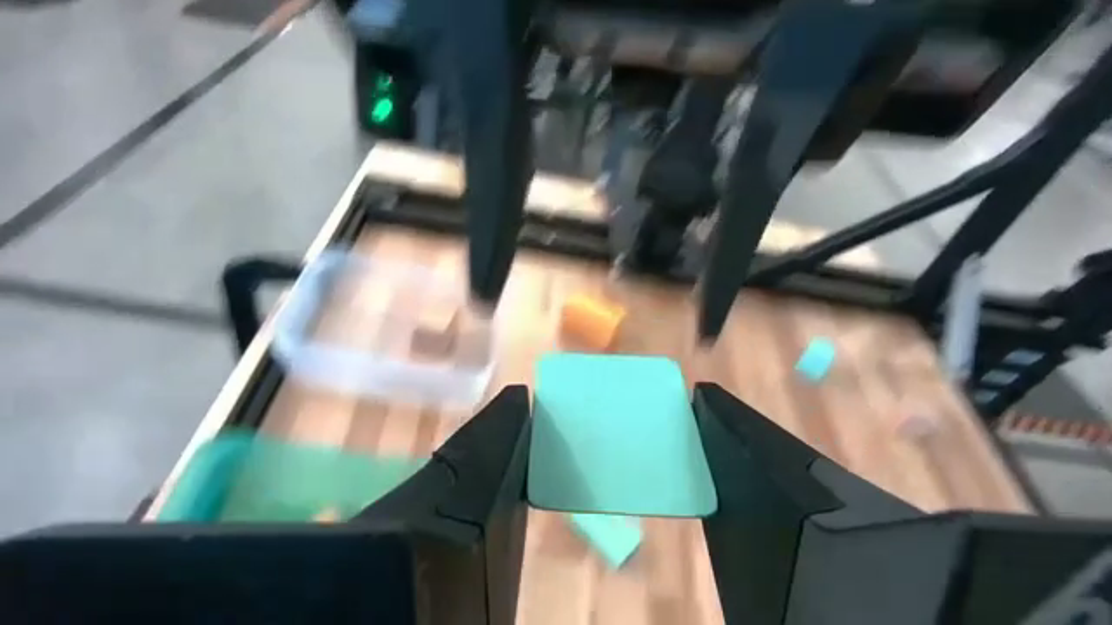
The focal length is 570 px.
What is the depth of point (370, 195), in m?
0.69
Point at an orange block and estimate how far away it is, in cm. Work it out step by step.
Pixel: (593, 318)
Edge pixels: (562, 316), (617, 330)
Size in pixels = √((617 − 562)² + (330 − 316)²) = 57 px
Real size ≈ 6.4 cm
Depth = focal length × real size / size in pixels = 570 × 6.4 / 57 = 64.0 cm
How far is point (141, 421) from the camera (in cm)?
135.8
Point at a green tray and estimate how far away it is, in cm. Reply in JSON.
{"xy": [252, 480], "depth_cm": 41.6}
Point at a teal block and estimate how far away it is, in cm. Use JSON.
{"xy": [615, 452], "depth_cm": 9.2}
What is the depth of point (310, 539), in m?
0.04
